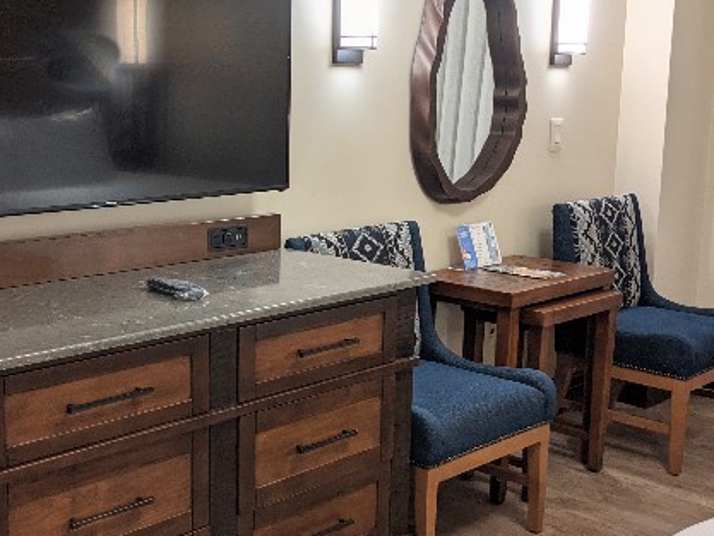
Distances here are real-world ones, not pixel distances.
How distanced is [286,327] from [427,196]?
4.52 ft

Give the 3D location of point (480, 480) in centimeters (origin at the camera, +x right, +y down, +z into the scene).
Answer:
(42, 73, 359)

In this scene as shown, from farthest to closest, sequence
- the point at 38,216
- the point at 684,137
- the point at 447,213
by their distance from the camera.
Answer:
the point at 684,137 → the point at 447,213 → the point at 38,216

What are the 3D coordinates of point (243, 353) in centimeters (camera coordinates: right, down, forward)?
(-24, 18, 222)

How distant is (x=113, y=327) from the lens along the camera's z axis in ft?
6.55

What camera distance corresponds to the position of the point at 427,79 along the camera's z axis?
343cm

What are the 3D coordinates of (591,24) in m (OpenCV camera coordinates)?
(0.93, -0.97, 4.25)

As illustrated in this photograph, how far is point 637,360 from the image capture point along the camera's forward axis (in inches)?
151

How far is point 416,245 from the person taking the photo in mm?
3361

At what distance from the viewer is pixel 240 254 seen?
2.85 metres

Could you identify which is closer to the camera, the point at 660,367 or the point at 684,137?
the point at 660,367

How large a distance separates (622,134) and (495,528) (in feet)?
6.55

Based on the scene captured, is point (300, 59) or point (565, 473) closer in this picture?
point (300, 59)

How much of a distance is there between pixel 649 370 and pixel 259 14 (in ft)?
6.56

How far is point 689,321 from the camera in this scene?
4.00m

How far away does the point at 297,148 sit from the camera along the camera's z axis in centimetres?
307

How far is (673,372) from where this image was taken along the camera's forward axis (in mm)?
3746

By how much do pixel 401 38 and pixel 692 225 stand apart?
2010 mm

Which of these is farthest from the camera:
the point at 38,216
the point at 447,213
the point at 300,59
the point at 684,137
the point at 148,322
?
the point at 684,137

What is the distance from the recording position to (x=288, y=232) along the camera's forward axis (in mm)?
3095

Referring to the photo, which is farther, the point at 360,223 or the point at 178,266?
the point at 360,223

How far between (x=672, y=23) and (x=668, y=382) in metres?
1.51

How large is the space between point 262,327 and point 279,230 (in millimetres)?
777
